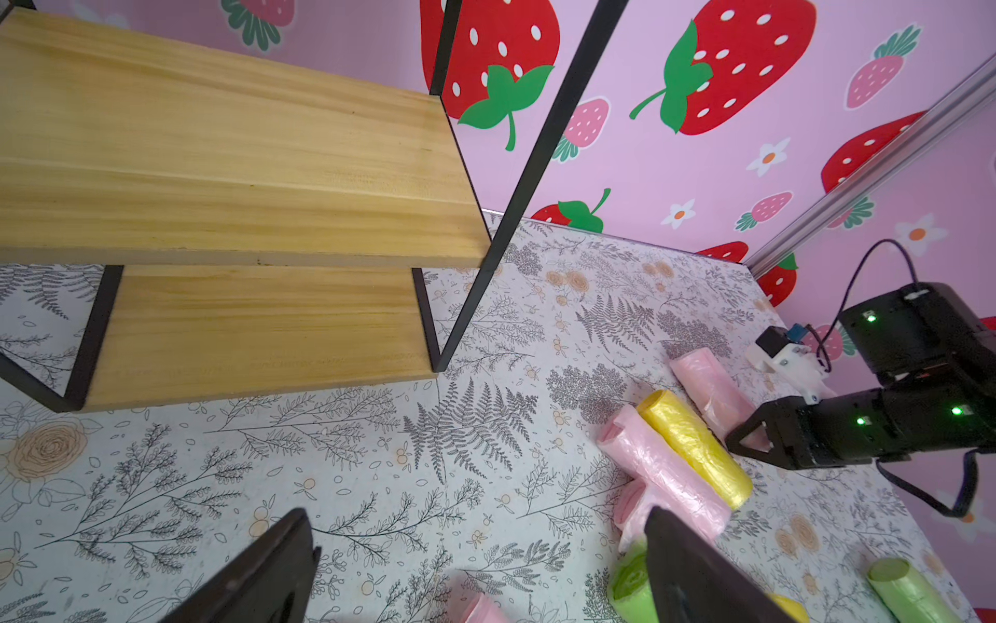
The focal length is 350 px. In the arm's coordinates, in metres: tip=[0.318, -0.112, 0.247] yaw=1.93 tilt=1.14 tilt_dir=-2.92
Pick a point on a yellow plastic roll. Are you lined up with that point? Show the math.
Yellow plastic roll: pixel (672, 418)
Going straight down, the gripper lands at: (397, 577)
Offset right in the image ≈ 0.284 m
Offset up in the image ≈ 0.143 m
Image right, in the arm's axes = (cos(yaw), sin(yaw)) = (cos(1.93), sin(1.93)) = (-0.352, 0.936)
Image up, in the arm's axes = (-sin(yaw), cos(yaw)) = (-0.936, -0.352)
Move = offset right * image right + offset up * image up = 0.284 * (-0.352, 0.936) + 0.143 * (-0.936, -0.352) = (-0.234, 0.215) m
Target = tip + move = (0.318, -0.112) + (-0.234, 0.215) = (0.084, 0.103) m
Length of the move = sqrt((-0.234)^2 + 0.215^2) = 0.318 m
Lined up (within 0.02 m)? 0.318 >= 0.02, so no
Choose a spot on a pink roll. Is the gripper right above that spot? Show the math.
Pink roll: pixel (631, 442)
Going straight down, the gripper lands at: (397, 577)
Offset right in the image ≈ 0.221 m
Offset up in the image ≈ 0.111 m
Image right, in the arm's axes = (cos(yaw), sin(yaw)) = (cos(1.93), sin(1.93)) = (-0.352, 0.936)
Image up, in the arm's axes = (-sin(yaw), cos(yaw)) = (-0.936, -0.352)
Move = offset right * image right + offset up * image up = 0.221 * (-0.352, 0.936) + 0.111 * (-0.936, -0.352) = (-0.182, 0.168) m
Target = tip + move = (0.318, -0.112) + (-0.182, 0.168) = (0.136, 0.056) m
Length of the move = sqrt((-0.182)^2 + 0.168^2) = 0.248 m
Lined up (within 0.02 m)? 0.248 >= 0.02, so no
